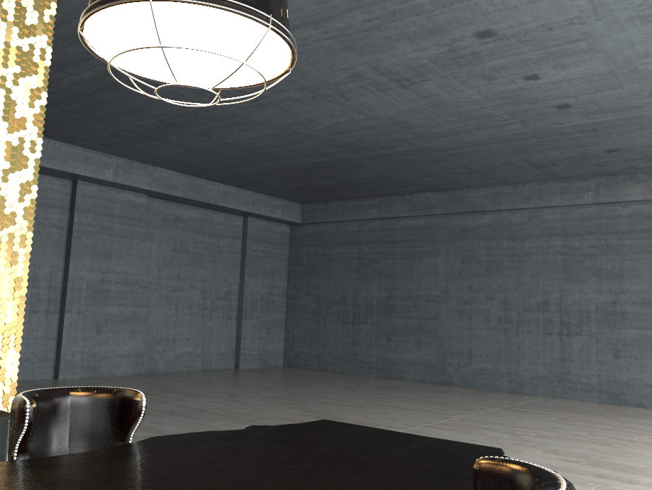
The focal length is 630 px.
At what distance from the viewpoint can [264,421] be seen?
8.34 meters

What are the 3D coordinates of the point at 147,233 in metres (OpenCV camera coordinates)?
(-3.90, -0.24, 13.67)

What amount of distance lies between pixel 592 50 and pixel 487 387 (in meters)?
8.44

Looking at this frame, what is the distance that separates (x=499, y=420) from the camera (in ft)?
30.9

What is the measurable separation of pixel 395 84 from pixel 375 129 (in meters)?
1.95

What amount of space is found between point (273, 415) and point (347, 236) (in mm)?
7768

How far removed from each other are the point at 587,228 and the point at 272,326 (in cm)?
809

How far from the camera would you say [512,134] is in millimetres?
9810

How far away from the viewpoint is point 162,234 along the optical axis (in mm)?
13988

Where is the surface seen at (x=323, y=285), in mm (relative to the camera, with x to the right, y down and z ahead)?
(-57, 1036, 16326)

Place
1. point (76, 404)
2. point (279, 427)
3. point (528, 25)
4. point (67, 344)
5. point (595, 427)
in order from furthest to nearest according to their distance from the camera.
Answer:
point (67, 344), point (595, 427), point (528, 25), point (279, 427), point (76, 404)

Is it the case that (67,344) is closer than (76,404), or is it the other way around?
(76,404)

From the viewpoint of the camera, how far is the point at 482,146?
1056 centimetres

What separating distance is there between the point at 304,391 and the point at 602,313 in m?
5.91

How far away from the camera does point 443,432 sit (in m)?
8.18

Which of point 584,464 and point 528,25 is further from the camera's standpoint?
point 584,464

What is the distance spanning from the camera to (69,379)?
39.0 ft

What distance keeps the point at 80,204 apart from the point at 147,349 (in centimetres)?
346

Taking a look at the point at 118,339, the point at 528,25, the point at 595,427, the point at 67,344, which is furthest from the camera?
the point at 118,339

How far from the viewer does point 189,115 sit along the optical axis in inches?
373

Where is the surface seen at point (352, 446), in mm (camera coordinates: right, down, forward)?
(105, 789, 2491)

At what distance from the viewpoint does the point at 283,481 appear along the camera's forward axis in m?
1.92
